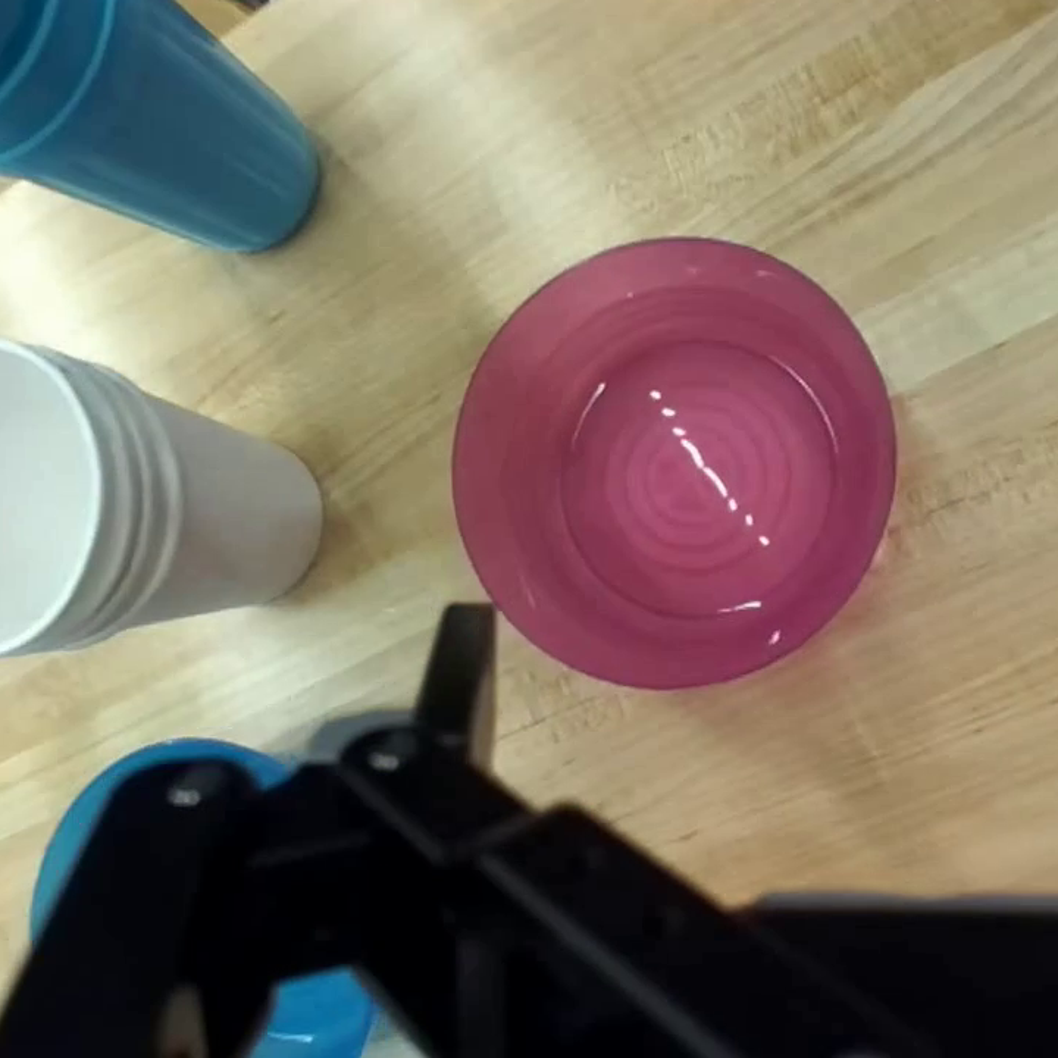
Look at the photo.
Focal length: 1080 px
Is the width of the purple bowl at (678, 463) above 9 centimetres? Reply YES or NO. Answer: YES
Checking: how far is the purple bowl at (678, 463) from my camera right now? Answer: approximately 32.2 centimetres
